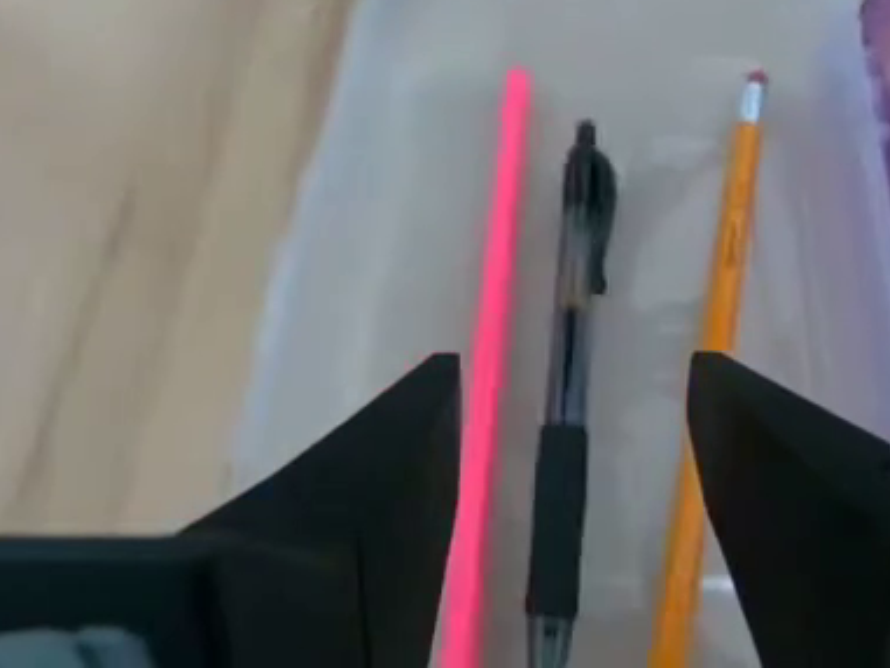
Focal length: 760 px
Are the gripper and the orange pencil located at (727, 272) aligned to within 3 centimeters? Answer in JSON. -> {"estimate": false}
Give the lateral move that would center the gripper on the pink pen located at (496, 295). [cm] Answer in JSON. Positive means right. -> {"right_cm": -1.2}
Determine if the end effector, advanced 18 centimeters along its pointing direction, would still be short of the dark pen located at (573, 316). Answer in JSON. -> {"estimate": false}
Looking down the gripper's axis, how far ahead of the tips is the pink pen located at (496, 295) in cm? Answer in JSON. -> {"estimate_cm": 8.3}
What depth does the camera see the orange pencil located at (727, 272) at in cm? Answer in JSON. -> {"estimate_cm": 19.4}
